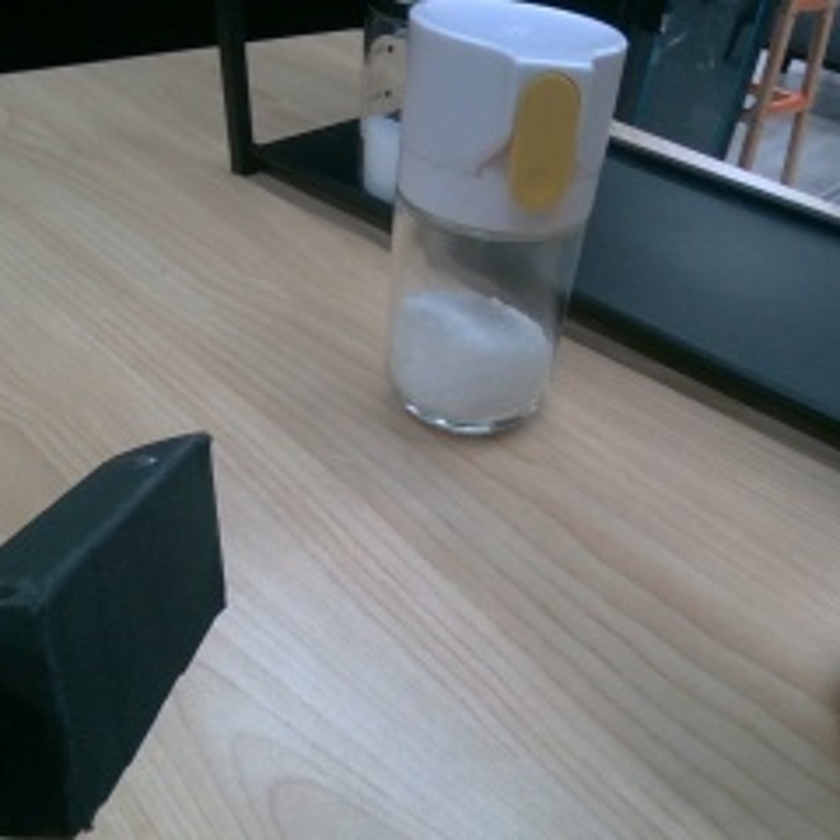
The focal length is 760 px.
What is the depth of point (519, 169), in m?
0.189
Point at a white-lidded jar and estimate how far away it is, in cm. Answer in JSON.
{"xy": [516, 61], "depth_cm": 17.7}
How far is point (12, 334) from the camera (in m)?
0.284
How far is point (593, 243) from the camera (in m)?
0.373
